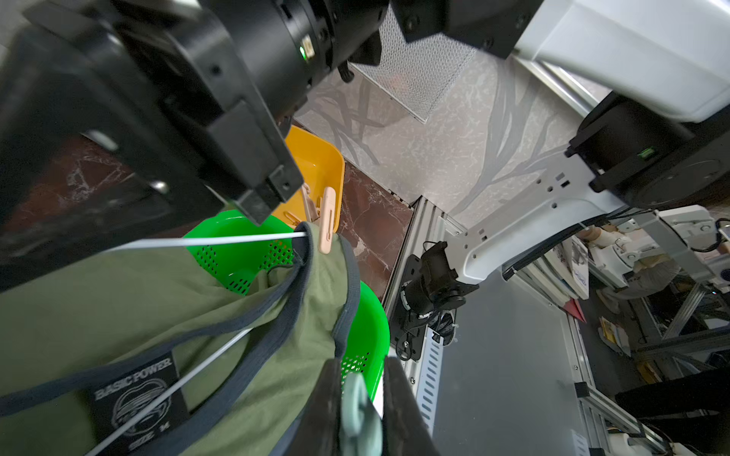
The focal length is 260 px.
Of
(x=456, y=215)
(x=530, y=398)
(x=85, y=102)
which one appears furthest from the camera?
(x=456, y=215)

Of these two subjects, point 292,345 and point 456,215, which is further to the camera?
point 456,215

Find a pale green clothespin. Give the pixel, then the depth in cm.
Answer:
(360, 417), 6.6 cm

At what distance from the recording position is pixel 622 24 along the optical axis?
0.140 m

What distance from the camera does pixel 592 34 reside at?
142mm

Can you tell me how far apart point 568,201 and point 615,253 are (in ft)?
3.554

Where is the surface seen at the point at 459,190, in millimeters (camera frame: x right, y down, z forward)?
(256, -91, 681)

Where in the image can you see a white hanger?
(205, 241)

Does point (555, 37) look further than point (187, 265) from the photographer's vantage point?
No

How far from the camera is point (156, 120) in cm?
8.2

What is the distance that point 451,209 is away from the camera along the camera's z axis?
723mm

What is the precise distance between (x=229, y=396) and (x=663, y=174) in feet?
1.261

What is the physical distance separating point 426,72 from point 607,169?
0.334 metres

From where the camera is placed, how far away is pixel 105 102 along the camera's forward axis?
0.072 metres

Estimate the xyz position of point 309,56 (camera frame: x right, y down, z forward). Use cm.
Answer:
(-2.4, -7.1, 11.3)

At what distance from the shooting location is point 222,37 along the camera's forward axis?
0.066m

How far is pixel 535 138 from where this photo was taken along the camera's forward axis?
552mm

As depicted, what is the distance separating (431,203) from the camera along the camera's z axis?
28.72 inches

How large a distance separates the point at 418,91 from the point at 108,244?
1.623 ft
